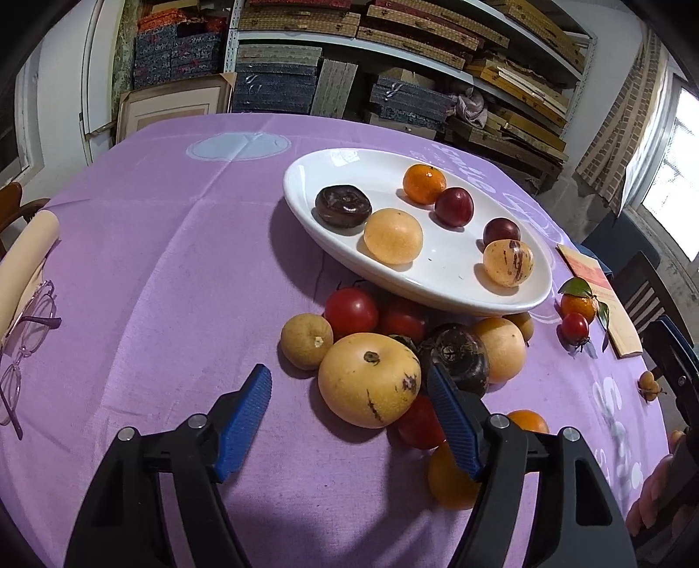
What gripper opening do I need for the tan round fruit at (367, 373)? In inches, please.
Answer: 1.7
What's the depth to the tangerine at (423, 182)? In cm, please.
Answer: 25.5
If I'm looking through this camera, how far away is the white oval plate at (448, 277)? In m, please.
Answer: 0.195
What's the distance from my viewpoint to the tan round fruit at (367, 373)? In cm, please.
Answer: 10.5
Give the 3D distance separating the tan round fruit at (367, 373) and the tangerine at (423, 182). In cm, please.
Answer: 22.4
